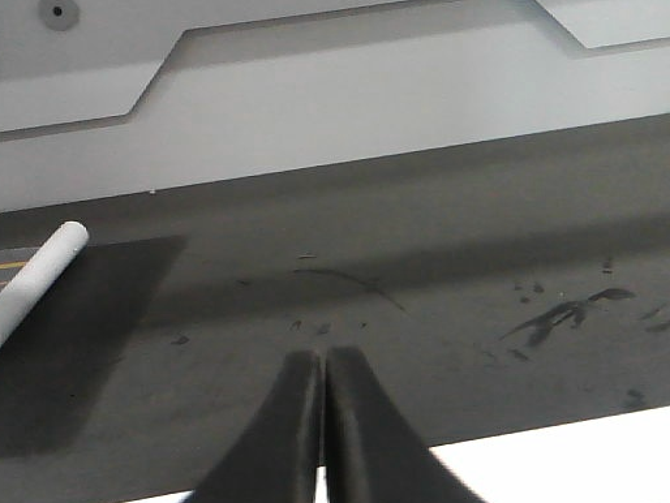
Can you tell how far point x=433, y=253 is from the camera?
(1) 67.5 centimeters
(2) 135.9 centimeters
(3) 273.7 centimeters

1

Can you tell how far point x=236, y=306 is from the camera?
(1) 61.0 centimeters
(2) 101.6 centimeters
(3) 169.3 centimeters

1

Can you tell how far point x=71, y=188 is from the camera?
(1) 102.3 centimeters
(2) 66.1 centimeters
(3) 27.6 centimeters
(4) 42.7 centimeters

1

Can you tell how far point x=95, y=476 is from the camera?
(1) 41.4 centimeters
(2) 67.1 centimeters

1

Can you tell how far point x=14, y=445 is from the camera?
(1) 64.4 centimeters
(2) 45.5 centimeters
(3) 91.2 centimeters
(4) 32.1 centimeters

2

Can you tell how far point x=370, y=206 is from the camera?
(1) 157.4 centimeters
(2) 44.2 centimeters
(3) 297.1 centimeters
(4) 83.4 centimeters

4

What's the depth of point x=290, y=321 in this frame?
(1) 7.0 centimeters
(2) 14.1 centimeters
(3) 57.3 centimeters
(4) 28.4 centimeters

3

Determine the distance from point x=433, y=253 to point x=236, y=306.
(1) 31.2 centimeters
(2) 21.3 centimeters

2

